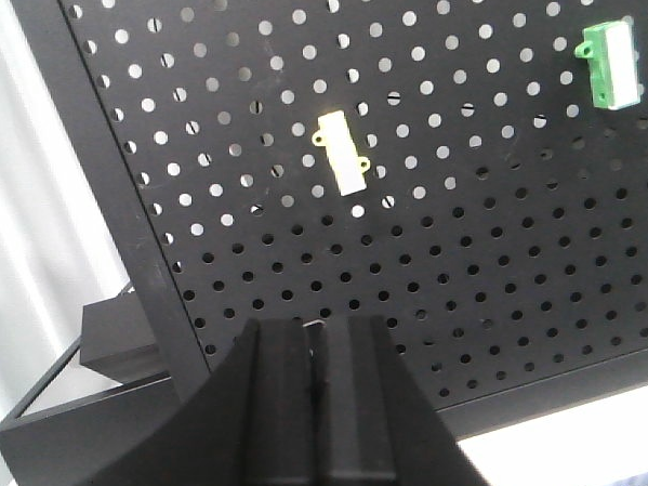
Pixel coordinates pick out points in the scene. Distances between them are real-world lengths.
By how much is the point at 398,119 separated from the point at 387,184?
3.1 centimetres

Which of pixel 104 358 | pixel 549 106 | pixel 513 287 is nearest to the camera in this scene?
pixel 549 106

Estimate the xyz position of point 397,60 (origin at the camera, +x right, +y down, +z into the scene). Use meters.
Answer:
(0.034, -0.083, 0.241)

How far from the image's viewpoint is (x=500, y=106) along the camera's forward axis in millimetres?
249

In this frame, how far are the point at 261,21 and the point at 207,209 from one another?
0.090 metres

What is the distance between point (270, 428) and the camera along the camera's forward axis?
8.0cm

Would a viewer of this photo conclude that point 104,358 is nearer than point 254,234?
No

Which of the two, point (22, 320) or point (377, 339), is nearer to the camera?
point (377, 339)

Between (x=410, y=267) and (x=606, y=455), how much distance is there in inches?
5.45

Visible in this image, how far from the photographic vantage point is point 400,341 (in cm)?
28.4

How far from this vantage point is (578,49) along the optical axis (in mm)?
241

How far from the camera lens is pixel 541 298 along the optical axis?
0.278m

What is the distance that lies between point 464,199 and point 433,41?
7.6cm

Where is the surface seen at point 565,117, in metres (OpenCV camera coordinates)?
(0.113, -0.059, 0.253)

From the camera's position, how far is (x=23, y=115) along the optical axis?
36.98 inches

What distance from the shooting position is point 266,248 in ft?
0.865

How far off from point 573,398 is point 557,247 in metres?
0.088

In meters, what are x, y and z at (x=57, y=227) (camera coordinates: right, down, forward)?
(-0.496, -0.029, 0.994)

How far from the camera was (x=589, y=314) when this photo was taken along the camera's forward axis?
28.3cm

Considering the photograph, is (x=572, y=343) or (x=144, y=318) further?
(x=144, y=318)

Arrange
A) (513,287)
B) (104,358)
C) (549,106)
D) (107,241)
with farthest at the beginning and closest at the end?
(107,241)
(104,358)
(513,287)
(549,106)

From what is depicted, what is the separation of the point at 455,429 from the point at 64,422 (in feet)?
0.743

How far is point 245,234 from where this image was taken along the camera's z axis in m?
0.261
